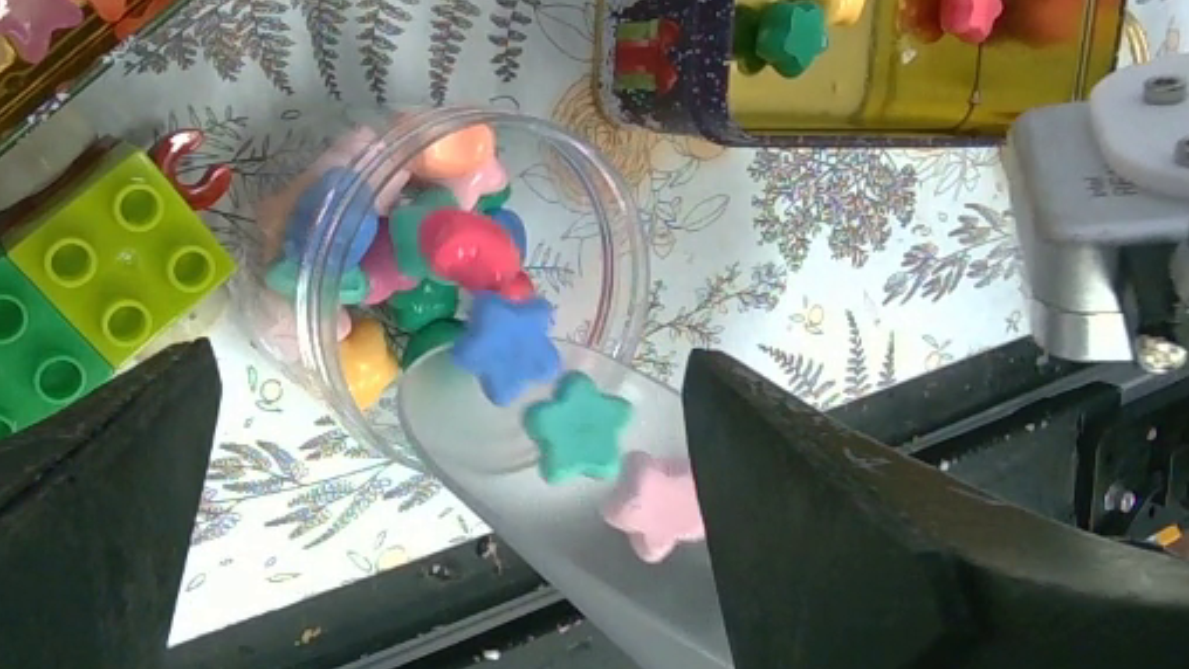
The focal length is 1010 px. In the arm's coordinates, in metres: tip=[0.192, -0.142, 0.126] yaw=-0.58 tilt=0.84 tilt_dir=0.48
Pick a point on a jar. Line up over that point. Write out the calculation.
Jar: pixel (389, 157)
Spot straight below the gripper: (276, 281)
Gap right in the image ≈ 0.018 m
Gap up in the image ≈ 0.027 m
Image right, in the arm's axes = (cos(yaw), sin(yaw)) = (cos(-0.58), sin(-0.58)) = (0.836, -0.548)
Image up, in the arm's axes = (-sin(yaw), cos(yaw)) = (0.548, 0.836)
Move = gap right · image right + gap up · image up = 0.018 · (0.836, -0.548) + 0.027 · (0.548, 0.836) = (0.030, 0.013) m
Target = tip + move = (0.192, -0.142) + (0.030, 0.013) = (0.222, -0.129) m
Distance to move = √(0.030² + 0.013²) = 0.033 m
Already lined up (within 0.02 m)? 0.033 ≥ 0.02, so no
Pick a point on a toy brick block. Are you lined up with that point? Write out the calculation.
Toy brick block: pixel (113, 251)
Spot straight below the gripper: (276, 281)
Gap right in the image ≈ -0.035 m
Gap up in the image ≈ 0.009 m
Image right, in the arm's axes = (cos(yaw), sin(yaw)) = (cos(-0.58), sin(-0.58)) = (0.836, -0.548)
Image up, in the arm's axes = (-sin(yaw), cos(yaw)) = (0.548, 0.836)
Move = gap right · image right + gap up · image up = -0.035 · (0.836, -0.548) + 0.009 · (0.548, 0.836) = (-0.024, 0.027) m
Target = tip + move = (0.192, -0.142) + (-0.024, 0.027) = (0.168, -0.115) m
Distance to move = √((-0.024)² + 0.027²) = 0.036 m
Lined up (within 0.02 m)? 0.036 ≥ 0.02, so no
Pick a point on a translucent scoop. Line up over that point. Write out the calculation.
Translucent scoop: pixel (546, 508)
Spot straight below the gripper: (276, 281)
Gap right in the image ≈ 0.035 m
Gap up in the image ≈ -0.039 m
Image right, in the arm's axes = (cos(yaw), sin(yaw)) = (cos(-0.58), sin(-0.58)) = (0.836, -0.548)
Image up, in the arm's axes = (-sin(yaw), cos(yaw)) = (0.548, 0.836)
Move = gap right · image right + gap up · image up = 0.035 · (0.836, -0.548) + (-0.039) · (0.548, 0.836) = (0.008, -0.052) m
Target = tip + move = (0.192, -0.142) + (0.008, -0.052) = (0.200, -0.194) m
Distance to move = √(0.008² + (-0.052)²) = 0.053 m
Already lined up (within 0.02 m)? 0.053 ≥ 0.02, so no
